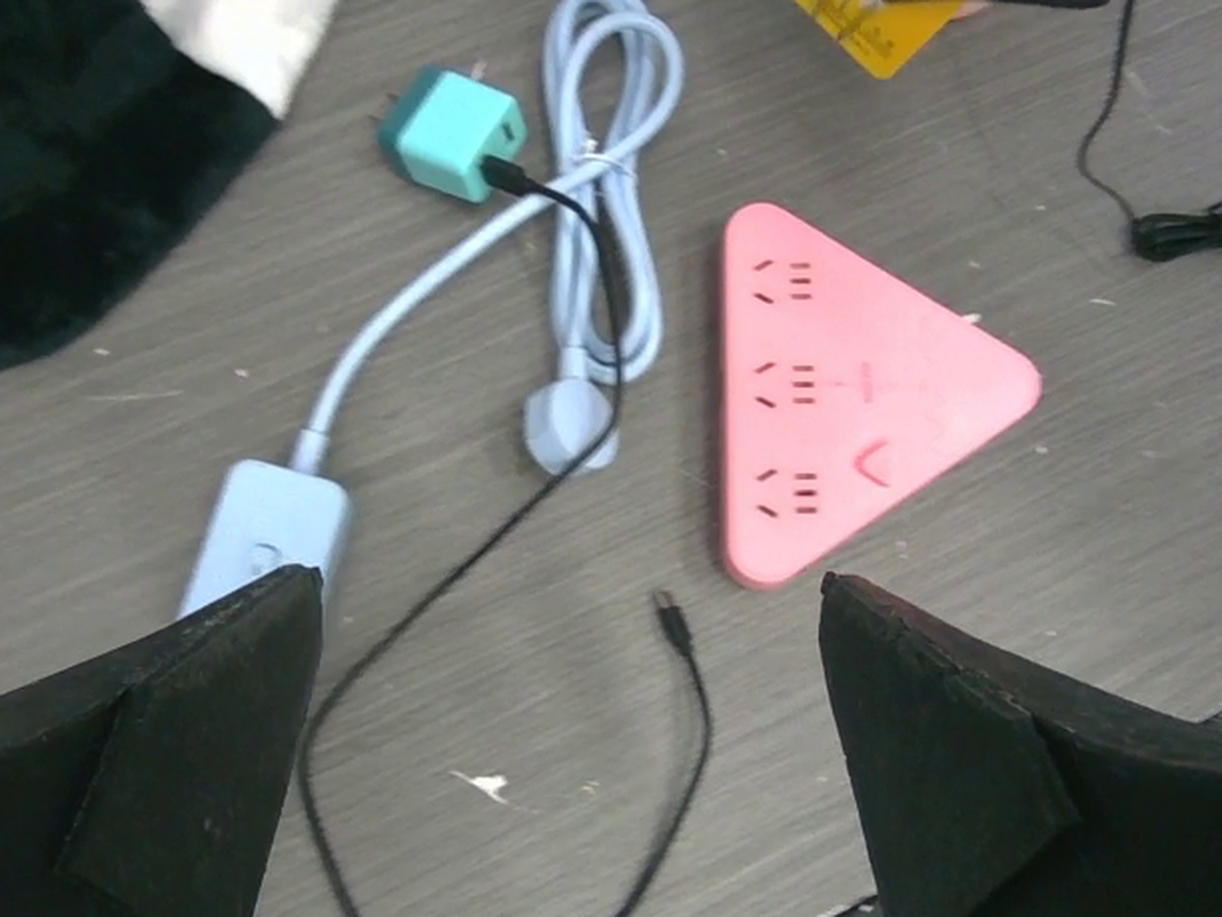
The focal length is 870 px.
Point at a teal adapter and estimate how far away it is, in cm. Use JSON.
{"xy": [450, 124], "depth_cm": 33.5}
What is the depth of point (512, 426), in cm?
35.0
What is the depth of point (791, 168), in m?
0.38
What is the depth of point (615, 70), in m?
0.38
